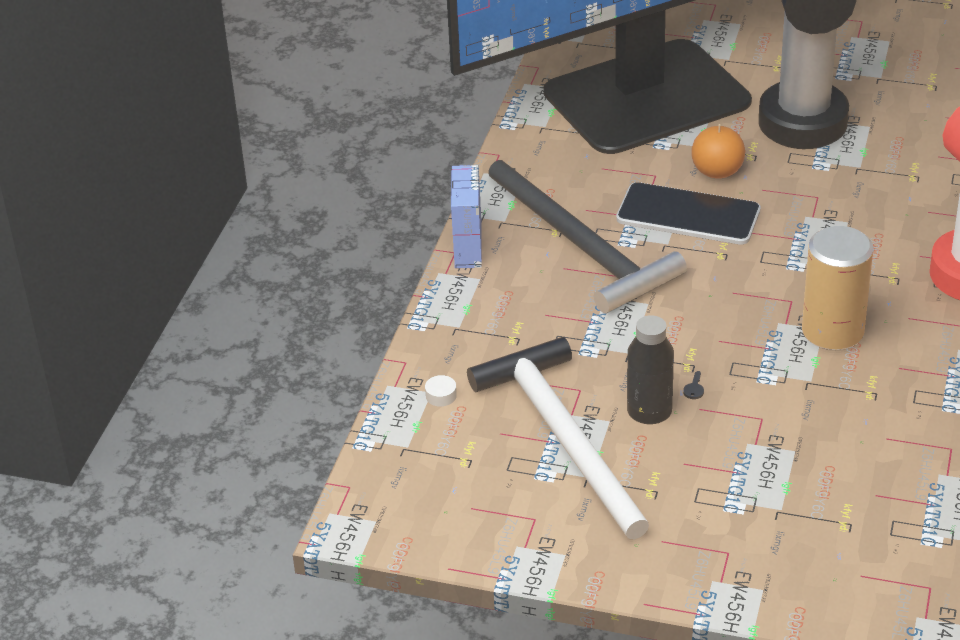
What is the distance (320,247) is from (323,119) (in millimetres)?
408

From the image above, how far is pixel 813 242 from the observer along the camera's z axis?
2144 mm

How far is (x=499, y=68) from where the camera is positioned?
4.242 m

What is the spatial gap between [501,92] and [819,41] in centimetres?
182.0

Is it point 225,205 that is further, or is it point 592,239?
point 225,205

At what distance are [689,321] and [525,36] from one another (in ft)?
1.348

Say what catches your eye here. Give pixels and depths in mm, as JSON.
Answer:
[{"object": "box", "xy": [466, 216], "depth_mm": 2278}, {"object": "can", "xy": [837, 287], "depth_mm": 2138}]

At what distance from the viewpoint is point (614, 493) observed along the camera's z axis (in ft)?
6.616

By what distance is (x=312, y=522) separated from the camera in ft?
6.685

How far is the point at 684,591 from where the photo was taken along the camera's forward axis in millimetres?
1951

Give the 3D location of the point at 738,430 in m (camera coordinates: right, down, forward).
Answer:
(0.263, 0.112, 2.113)

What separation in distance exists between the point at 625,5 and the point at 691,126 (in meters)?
0.170

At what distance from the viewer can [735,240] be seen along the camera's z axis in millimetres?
2336

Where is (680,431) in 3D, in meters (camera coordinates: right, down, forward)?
(0.204, 0.114, 2.115)

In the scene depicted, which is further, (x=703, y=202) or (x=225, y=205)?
(x=225, y=205)

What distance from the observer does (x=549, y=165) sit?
8.094 ft

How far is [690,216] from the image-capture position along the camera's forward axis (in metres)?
2.369
